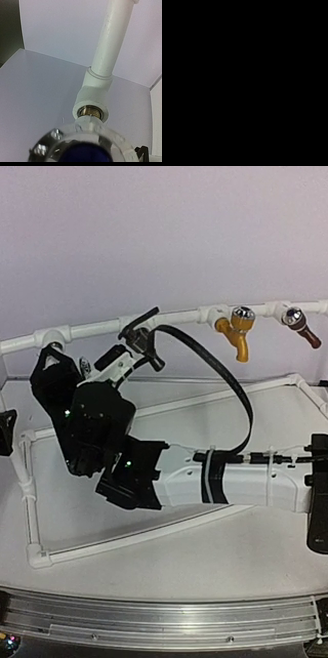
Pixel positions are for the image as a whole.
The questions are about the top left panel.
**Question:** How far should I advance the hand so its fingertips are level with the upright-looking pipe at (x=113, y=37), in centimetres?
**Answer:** Around 6.5 centimetres.

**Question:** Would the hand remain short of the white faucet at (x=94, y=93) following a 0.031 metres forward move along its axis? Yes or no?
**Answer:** Yes.

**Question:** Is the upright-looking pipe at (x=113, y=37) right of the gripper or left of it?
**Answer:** Right.

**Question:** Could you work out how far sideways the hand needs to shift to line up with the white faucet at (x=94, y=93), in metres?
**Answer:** Right 0.015 metres.

